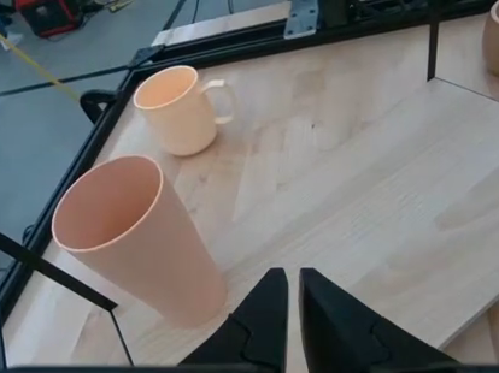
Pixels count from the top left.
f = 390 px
### Turn this picture through a half turn: is the orange cup @ x=140, y=241 then on the left or right of it?
right

### If the orange cup @ x=140, y=241 were put where the orange mug @ x=175, y=108 is and the orange mug @ x=175, y=108 where the orange cup @ x=140, y=241 is, would the orange mug @ x=175, y=108 be moving toward the camera?
yes

